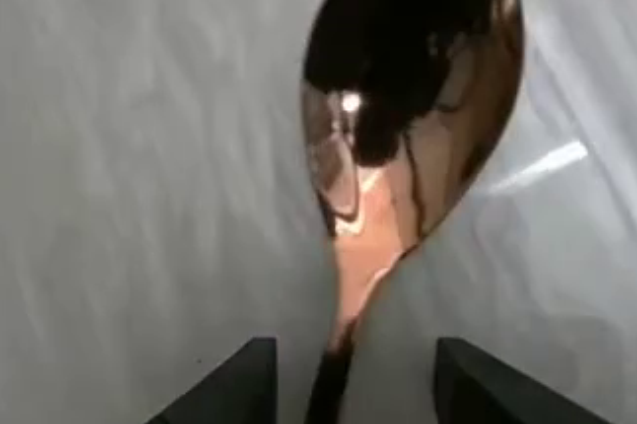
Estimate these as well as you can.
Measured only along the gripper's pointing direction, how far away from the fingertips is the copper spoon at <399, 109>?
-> 0.6 cm.
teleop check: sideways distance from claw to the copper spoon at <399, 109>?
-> Right 0.5 cm.
